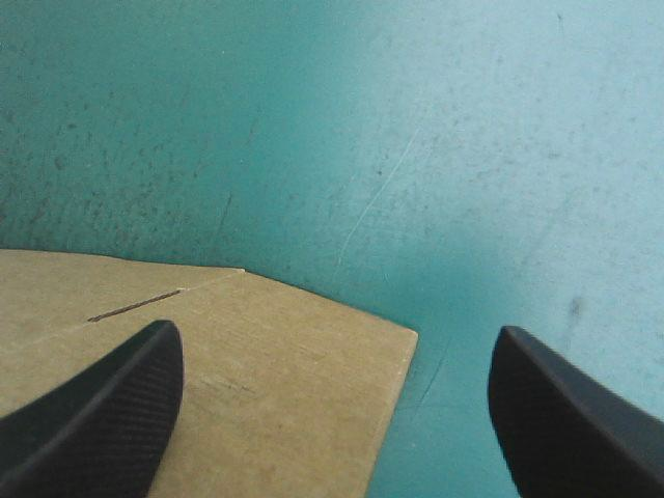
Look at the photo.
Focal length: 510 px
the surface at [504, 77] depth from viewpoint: 26.3 centimeters.
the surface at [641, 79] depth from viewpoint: 24.9 centimeters.
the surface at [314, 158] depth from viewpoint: 28.7 centimeters.
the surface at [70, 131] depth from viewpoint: 32.4 centimeters.
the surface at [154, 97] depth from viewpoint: 31.1 centimeters.
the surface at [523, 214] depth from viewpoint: 26.1 centimeters.
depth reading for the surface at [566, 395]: 8.8 centimeters.
